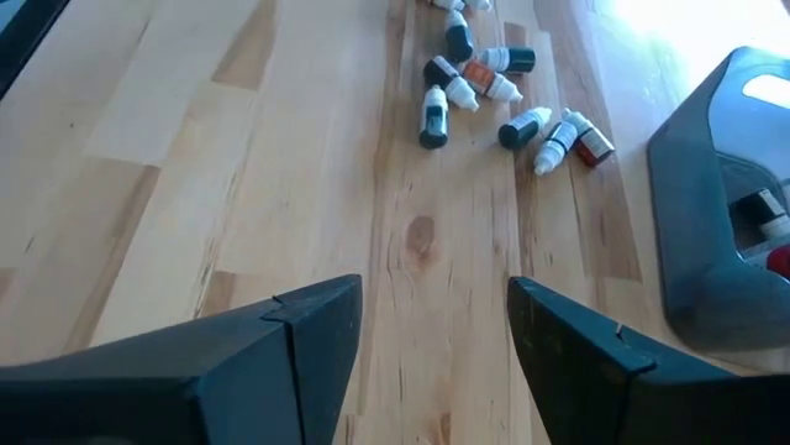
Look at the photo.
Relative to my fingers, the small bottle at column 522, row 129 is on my right.
